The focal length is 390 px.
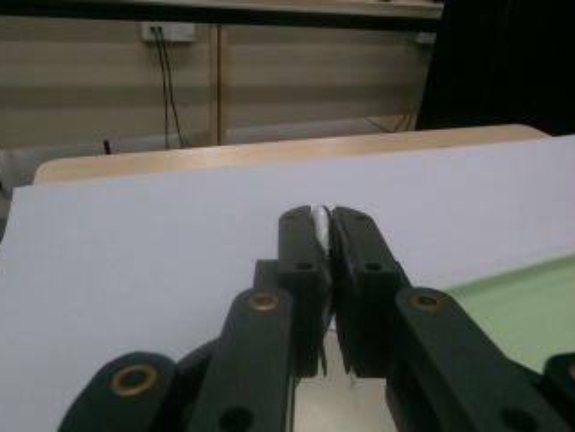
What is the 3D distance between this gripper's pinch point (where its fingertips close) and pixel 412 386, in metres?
0.052

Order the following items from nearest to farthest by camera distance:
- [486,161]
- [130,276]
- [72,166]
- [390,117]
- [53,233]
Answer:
[130,276] → [53,233] → [72,166] → [486,161] → [390,117]

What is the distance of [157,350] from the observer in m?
0.236

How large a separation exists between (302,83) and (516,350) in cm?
148.7

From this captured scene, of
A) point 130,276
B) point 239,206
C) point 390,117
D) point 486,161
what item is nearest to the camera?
point 130,276

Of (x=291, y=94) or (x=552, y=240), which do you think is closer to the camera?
(x=552, y=240)

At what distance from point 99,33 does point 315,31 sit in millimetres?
768

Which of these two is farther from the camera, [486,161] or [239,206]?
[486,161]

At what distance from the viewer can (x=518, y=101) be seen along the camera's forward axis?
1331mm

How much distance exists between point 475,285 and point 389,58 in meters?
1.627

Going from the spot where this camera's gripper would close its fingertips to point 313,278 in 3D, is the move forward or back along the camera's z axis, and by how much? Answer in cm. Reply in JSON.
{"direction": "back", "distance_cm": 3.4}

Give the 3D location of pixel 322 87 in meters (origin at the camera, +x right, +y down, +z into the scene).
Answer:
(0.148, -0.543, 1.649)

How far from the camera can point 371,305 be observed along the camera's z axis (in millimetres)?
79

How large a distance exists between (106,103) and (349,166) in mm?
1135

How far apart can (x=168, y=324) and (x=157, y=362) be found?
0.206 metres

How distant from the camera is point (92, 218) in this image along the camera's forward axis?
0.334m

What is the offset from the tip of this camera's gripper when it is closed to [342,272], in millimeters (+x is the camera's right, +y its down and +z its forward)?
(3, 5, -24)

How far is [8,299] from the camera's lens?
25.6cm

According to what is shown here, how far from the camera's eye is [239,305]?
0.234ft

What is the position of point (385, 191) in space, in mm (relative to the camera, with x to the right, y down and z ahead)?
(105, -26, 421)

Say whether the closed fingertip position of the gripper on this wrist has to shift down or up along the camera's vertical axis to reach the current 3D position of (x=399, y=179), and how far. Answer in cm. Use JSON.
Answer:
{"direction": "up", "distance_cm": 5.0}

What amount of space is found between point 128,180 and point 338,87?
4.743 feet

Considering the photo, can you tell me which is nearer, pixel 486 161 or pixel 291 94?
pixel 486 161

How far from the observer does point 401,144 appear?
23.24 inches

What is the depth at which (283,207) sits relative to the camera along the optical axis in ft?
1.234

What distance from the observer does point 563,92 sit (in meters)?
1.183

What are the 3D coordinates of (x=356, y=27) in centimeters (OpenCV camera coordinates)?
(20.9, -57.0, 117.9)
